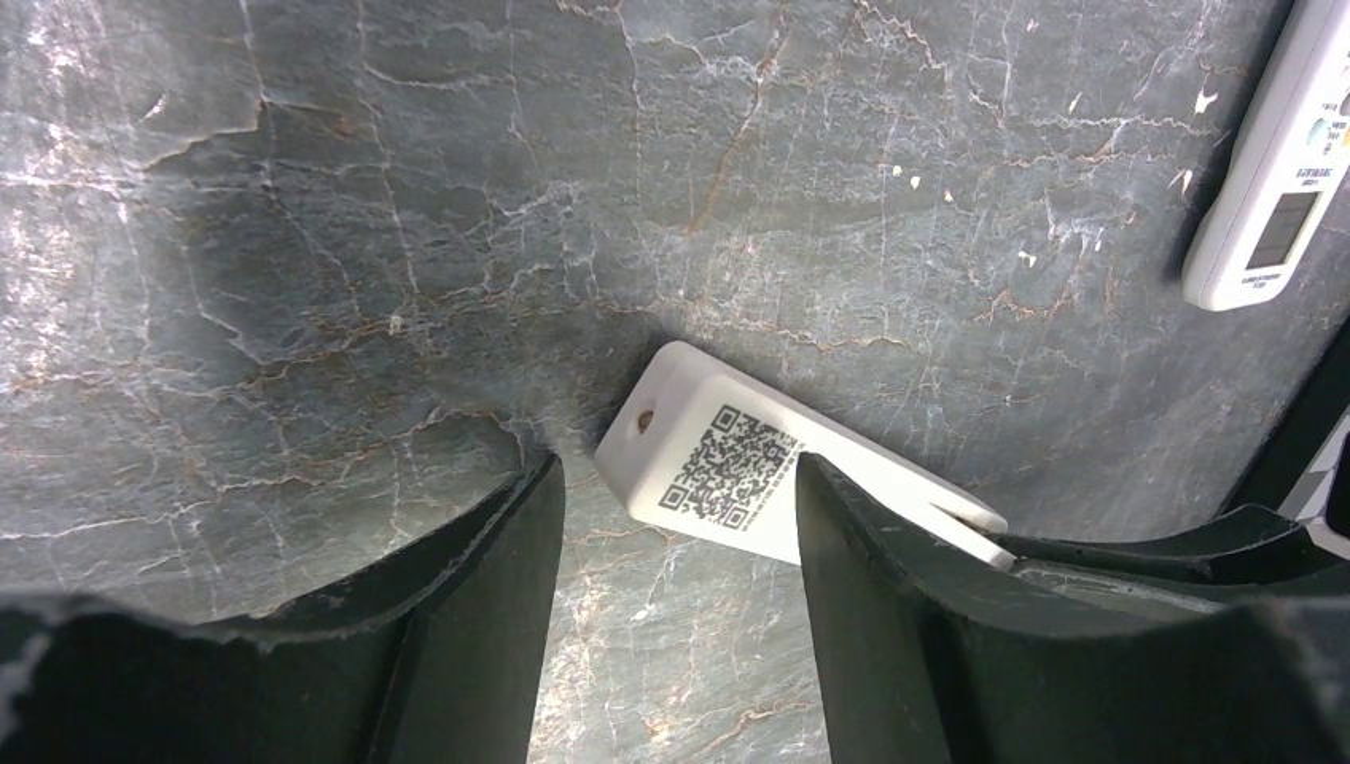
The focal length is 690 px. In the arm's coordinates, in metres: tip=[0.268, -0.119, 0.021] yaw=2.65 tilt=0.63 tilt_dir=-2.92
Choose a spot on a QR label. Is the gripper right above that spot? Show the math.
QR label: pixel (733, 470)
Going straight down, the gripper lands at: (676, 470)
Gap right in the image ≈ 0.010 m
Gap up in the image ≈ 0.001 m
Image right, in the arm's axes = (cos(yaw), sin(yaw)) = (cos(2.65), sin(2.65)) = (-0.882, 0.472)
Image up, in the arm's axes = (-sin(yaw), cos(yaw)) = (-0.472, -0.882)
Move = gap right · image right + gap up · image up = 0.010 · (-0.882, 0.472) + 0.001 · (-0.472, -0.882) = (-0.009, 0.004) m
Goal = tip + move = (0.268, -0.119) + (-0.009, 0.004) = (0.259, -0.115) m
Distance to move = √((-0.009)² + 0.004²) = 0.010 m
Lined up (within 0.02 m)? 0.010 < 0.02, so yes
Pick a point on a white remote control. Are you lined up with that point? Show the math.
White remote control: pixel (1291, 152)
Going straight down, the gripper lands at: (676, 470)
Gap right in the image ≈ 0.205 m
Gap up in the image ≈ 0.051 m
Image right, in the arm's axes = (cos(yaw), sin(yaw)) = (cos(2.65), sin(2.65)) = (-0.882, 0.472)
Image up, in the arm's axes = (-sin(yaw), cos(yaw)) = (-0.472, -0.882)
Move = gap right · image right + gap up · image up = 0.205 · (-0.882, 0.472) + 0.051 · (-0.472, -0.882) = (-0.205, 0.052) m
Goal = tip + move = (0.268, -0.119) + (-0.205, 0.052) = (0.063, -0.067) m
Distance to move = √((-0.205)² + 0.052²) = 0.211 m
Lined up (within 0.02 m)? 0.211 ≥ 0.02, so no
